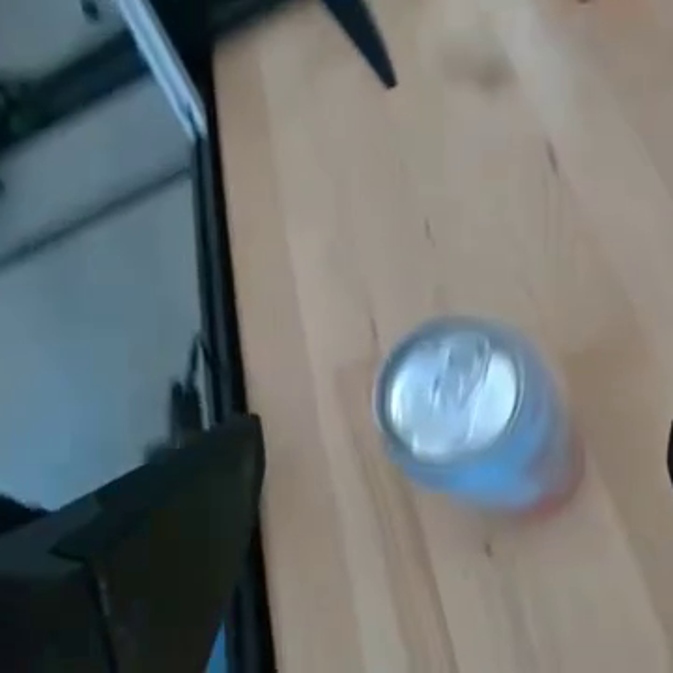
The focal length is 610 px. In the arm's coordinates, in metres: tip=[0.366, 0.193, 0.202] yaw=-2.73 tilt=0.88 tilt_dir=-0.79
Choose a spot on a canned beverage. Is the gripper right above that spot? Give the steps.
Canned beverage: pixel (466, 395)
Spot straight below the gripper: (619, 550)
Error right in the picture ~ -0.030 m
Error up in the picture ~ 0.041 m
Picture right, in the arm's axes = (cos(yaw), sin(yaw)) = (cos(-2.73), sin(-2.73)) = (-0.916, -0.400)
Picture up, in the arm's axes = (-sin(yaw), cos(yaw)) = (0.400, -0.916)
Move = error right * picture right + error up * picture up = -0.030 * (-0.916, -0.400) + 0.041 * (0.400, -0.916) = (0.044, -0.026) m
New position = tip + move = (0.366, 0.193) + (0.044, -0.026) = (0.410, 0.167) m
Length of the move = sqrt(0.044**2 + (-0.026)**2) = 0.051 m
Lined up (within 0.02 m)? 0.051 >= 0.02, so no
